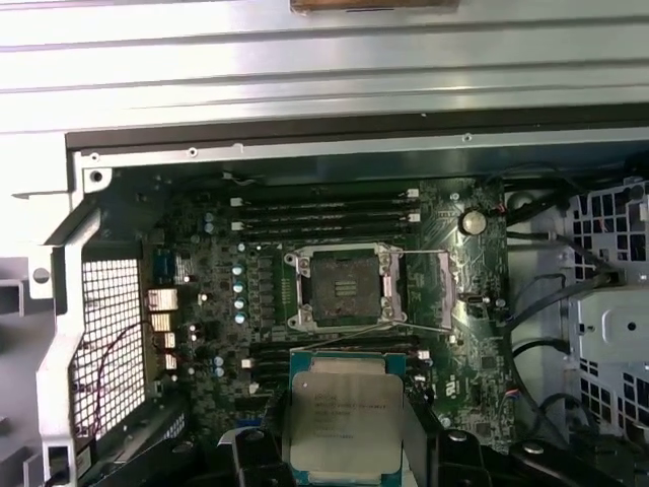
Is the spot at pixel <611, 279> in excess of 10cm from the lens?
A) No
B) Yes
B
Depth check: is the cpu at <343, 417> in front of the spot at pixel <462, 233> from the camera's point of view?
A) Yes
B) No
A
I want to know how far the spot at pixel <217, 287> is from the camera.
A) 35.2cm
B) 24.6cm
A
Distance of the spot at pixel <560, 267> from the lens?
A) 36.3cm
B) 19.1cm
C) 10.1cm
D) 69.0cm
A
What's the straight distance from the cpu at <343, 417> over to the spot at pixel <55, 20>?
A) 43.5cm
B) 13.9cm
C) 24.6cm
A
